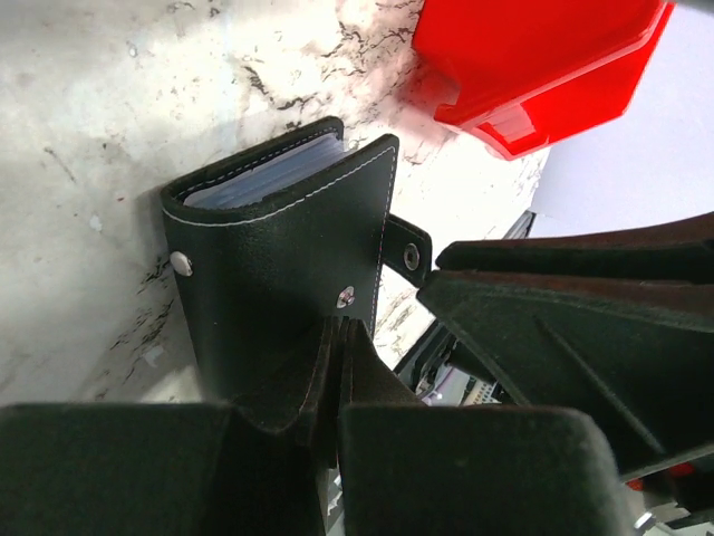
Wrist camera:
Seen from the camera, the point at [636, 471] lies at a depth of 12 cm.
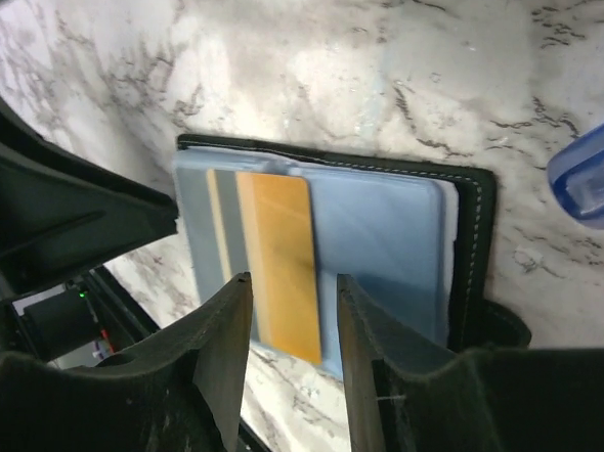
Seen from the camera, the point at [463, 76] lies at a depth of 11 cm.
